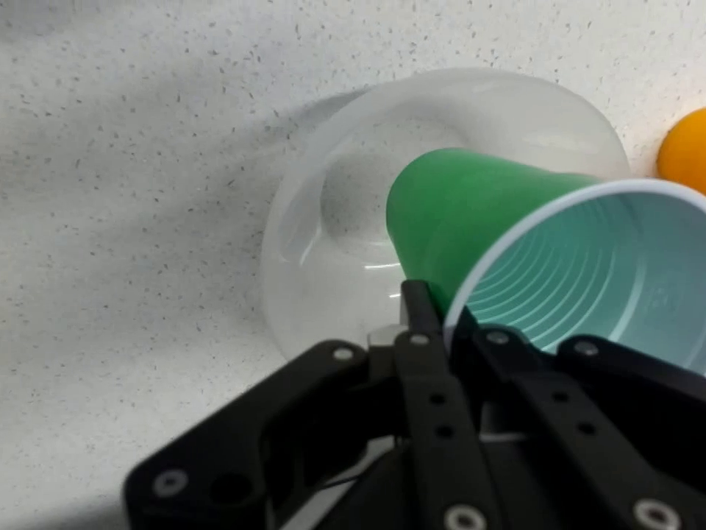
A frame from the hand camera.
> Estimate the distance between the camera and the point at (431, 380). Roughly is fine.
11 centimeters from the camera.
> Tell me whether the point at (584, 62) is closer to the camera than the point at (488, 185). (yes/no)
No.
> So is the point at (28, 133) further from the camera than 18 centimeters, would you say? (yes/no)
Yes.
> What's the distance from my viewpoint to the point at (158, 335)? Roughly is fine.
About 37 centimeters from the camera.
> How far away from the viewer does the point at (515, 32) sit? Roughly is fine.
Looks like 31 centimeters.
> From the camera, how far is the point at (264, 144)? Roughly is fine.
31 centimeters.
